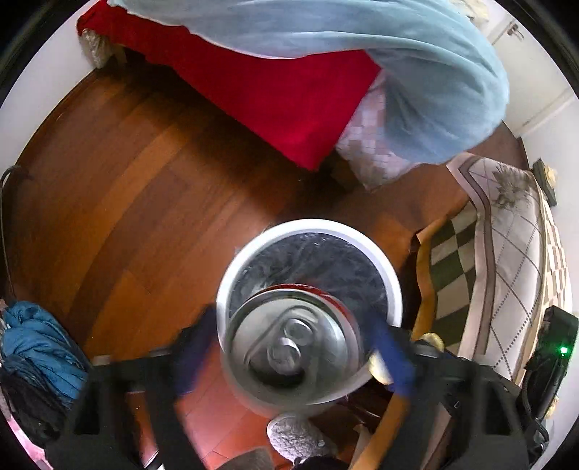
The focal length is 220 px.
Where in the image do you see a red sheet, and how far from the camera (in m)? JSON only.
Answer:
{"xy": [282, 98], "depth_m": 0.368}

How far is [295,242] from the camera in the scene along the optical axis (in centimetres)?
30.8

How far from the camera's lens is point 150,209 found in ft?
1.721

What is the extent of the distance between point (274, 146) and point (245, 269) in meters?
0.366

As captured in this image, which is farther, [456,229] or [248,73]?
[456,229]

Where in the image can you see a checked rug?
[507,260]

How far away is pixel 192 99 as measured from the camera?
61.3 centimetres

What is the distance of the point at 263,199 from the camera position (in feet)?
1.916

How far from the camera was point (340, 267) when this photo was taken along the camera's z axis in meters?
0.356

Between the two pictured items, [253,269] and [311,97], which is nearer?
[253,269]

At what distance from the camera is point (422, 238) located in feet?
1.905

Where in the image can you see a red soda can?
[293, 344]

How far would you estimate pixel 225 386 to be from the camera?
1.534ft

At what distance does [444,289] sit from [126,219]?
0.820 m

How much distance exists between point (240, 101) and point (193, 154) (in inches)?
8.97

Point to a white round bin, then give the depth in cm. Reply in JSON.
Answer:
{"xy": [315, 226], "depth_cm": 28.4}

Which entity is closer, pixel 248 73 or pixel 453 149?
pixel 453 149

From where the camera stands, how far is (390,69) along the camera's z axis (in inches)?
6.98

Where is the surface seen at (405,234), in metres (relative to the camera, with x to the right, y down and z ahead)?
(0.361, -0.033, 0.636)

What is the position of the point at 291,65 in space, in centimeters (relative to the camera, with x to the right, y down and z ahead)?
(0.1, -30.9, 29.0)

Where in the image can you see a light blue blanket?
[416, 72]

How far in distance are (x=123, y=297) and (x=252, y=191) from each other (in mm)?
471
